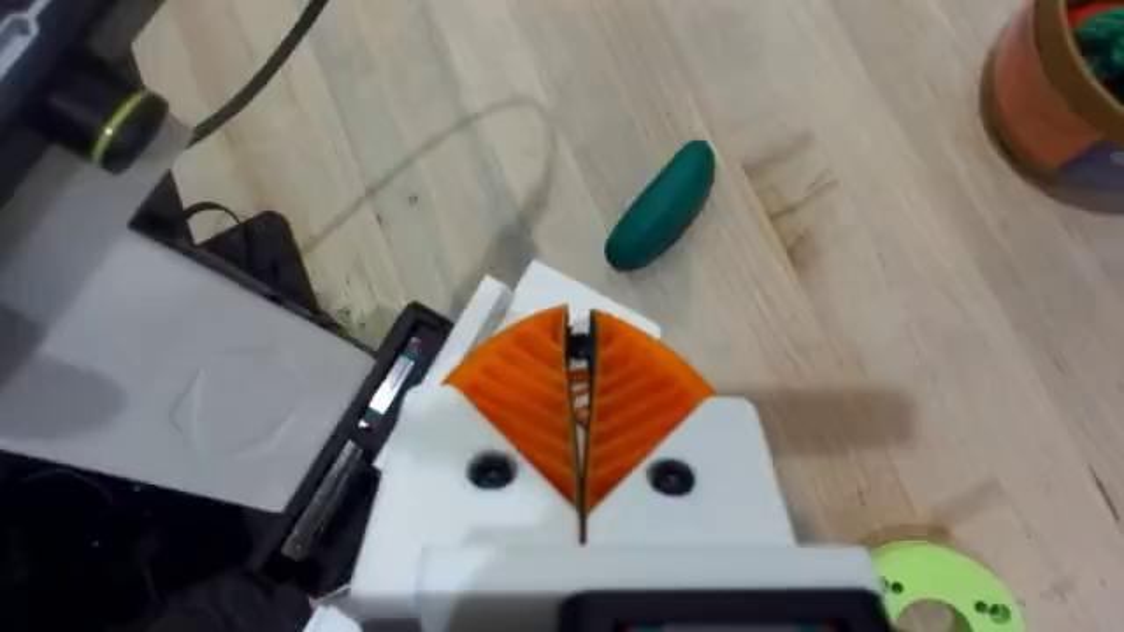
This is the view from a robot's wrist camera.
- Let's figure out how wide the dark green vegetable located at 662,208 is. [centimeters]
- 3 cm
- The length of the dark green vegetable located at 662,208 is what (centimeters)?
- 9 cm
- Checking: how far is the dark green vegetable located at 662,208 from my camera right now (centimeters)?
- 37 cm
